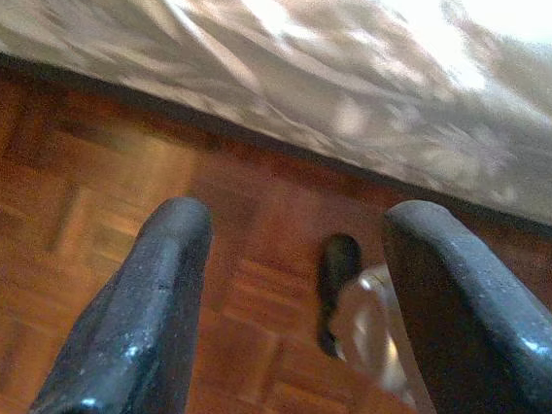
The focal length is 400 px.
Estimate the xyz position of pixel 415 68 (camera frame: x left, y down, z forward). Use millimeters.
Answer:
(-102, -102, 284)

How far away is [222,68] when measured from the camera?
0.331 meters

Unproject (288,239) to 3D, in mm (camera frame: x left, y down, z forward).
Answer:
(-19, 56, 679)

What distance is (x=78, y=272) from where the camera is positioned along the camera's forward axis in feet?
2.180

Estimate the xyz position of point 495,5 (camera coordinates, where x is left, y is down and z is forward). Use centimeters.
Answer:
(-14.7, -13.6, 25.9)

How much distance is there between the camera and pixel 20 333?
663mm

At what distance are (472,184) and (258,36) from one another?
0.283m

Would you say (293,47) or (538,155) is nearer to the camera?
(293,47)

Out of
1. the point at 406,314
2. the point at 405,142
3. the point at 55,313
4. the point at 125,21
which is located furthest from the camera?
the point at 55,313

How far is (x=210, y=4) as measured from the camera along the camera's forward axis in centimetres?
27.2

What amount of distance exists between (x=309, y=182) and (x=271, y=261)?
153 millimetres

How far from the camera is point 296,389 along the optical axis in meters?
0.686

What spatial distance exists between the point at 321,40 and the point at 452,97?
11.2 cm

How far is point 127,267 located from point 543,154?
0.380 m

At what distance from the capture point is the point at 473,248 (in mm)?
75

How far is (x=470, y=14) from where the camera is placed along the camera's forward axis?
261 mm

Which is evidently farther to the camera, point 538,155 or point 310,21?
point 538,155

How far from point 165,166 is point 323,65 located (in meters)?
0.438

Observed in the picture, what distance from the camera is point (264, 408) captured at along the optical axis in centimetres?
68.4

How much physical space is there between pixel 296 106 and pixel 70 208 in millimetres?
493

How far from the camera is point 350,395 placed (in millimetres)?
690

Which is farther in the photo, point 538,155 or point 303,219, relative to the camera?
point 303,219

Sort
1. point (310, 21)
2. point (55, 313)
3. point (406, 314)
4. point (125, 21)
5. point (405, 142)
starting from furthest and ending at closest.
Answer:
point (55, 313) > point (405, 142) > point (125, 21) > point (310, 21) > point (406, 314)
